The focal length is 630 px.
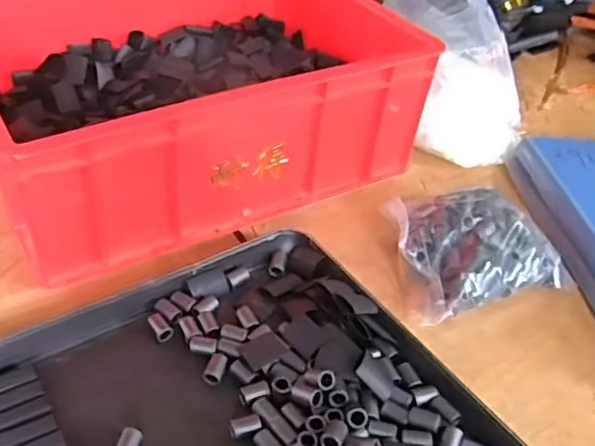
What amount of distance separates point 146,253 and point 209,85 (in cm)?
19.3

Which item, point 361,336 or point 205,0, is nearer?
point 361,336

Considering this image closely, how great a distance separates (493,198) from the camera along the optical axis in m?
0.577

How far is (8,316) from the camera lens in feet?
1.609

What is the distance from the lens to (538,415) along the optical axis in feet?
1.556

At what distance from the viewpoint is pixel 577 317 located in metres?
0.549

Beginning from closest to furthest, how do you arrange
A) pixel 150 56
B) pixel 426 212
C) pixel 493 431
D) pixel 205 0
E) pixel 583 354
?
pixel 493 431
pixel 583 354
pixel 426 212
pixel 150 56
pixel 205 0

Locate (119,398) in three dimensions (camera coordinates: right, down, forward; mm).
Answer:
(-125, 123, 432)

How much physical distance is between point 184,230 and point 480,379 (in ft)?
0.890

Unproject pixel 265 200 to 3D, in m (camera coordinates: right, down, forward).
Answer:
(-0.030, -0.020, 0.587)

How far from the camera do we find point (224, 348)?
0.470 m

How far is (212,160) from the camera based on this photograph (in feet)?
1.725

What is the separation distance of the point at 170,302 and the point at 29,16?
37.4 centimetres

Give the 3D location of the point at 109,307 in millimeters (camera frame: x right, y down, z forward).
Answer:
(-149, 67, 486)

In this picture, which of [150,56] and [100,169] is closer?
[100,169]

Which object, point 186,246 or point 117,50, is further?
point 117,50

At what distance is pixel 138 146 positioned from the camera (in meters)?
0.472

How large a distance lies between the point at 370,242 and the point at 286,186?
93 millimetres

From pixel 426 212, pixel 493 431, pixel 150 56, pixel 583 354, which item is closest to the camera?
pixel 493 431

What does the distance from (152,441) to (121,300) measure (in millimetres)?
123

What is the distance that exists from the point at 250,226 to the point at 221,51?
234 mm

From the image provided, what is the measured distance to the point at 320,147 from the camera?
585mm

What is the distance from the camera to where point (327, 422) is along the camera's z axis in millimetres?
423
